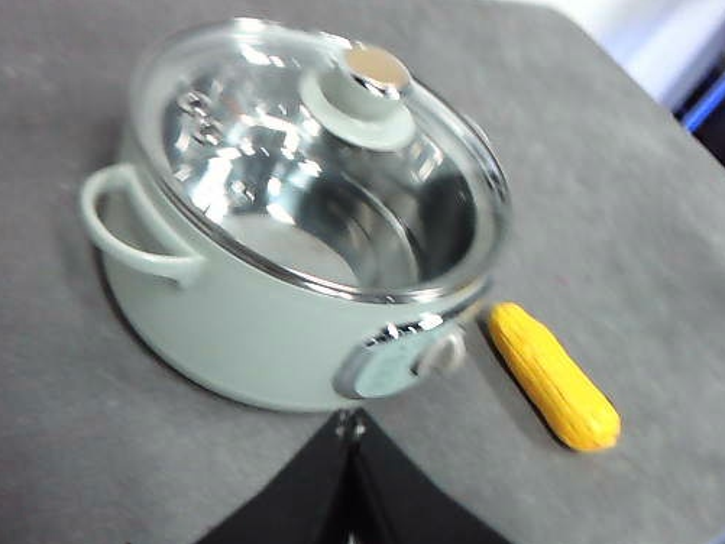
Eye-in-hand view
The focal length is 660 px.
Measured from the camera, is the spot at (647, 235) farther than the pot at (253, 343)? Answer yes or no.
Yes.
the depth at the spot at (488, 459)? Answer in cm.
46.2 centimeters.
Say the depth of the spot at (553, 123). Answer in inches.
32.9 inches.
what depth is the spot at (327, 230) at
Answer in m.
0.521 meters.
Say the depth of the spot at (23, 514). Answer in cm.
32.9 centimeters.
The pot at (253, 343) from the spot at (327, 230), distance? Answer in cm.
19.0 centimeters.
